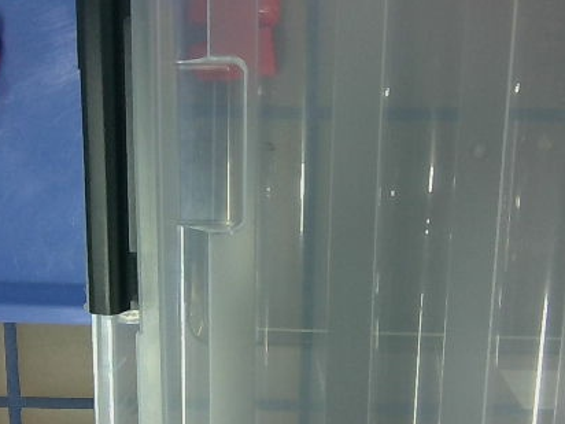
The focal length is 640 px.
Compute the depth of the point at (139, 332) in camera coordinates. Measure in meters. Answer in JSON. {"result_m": 0.320}
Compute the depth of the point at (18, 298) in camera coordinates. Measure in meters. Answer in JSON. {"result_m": 0.481}
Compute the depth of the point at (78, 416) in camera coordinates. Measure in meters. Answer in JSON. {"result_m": 0.514}
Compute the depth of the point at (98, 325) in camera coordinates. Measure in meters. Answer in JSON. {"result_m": 0.326}
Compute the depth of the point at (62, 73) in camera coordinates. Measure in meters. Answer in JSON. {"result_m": 0.477}
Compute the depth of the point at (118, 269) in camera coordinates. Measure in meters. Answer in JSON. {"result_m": 0.319}
